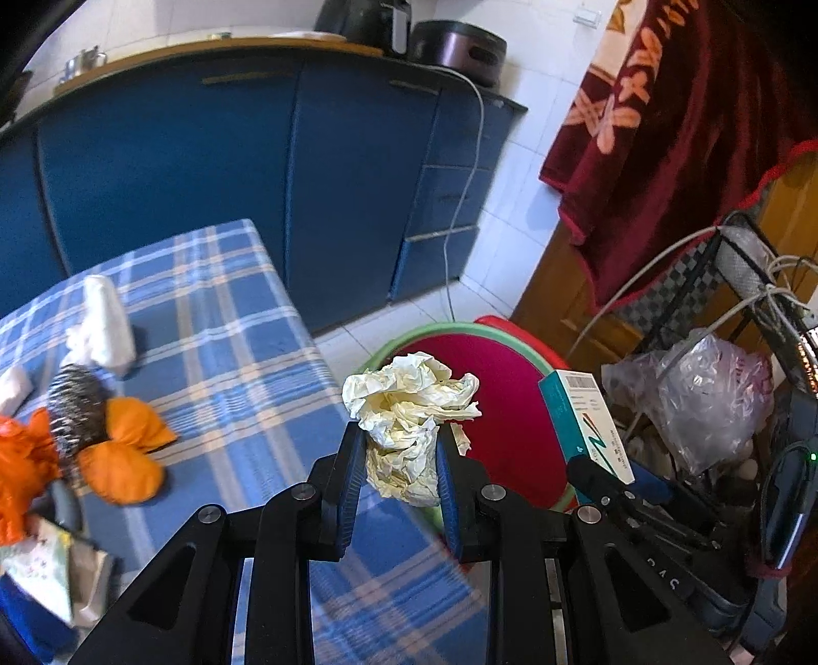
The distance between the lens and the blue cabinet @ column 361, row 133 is 0.551 m.
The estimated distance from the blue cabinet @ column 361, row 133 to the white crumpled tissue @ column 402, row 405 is 0.649 m.
